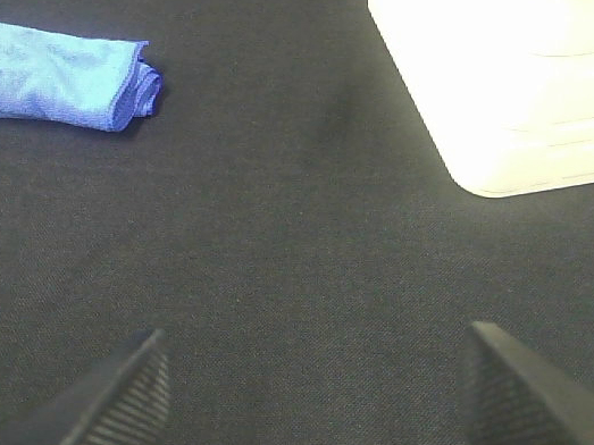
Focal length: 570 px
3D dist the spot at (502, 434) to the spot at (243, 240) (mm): 330
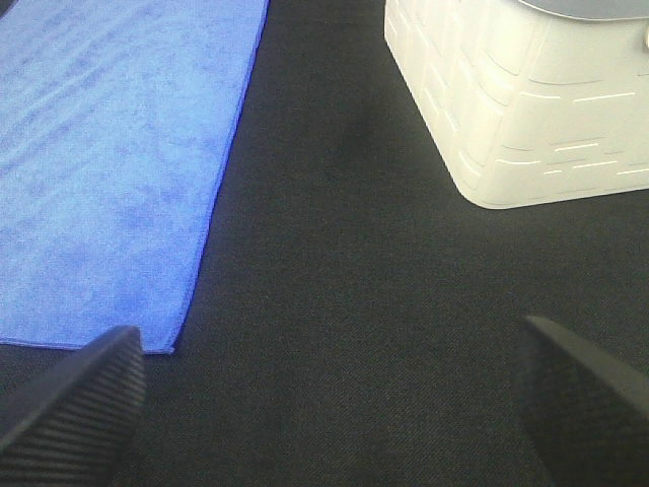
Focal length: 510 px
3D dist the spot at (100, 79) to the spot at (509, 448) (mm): 501
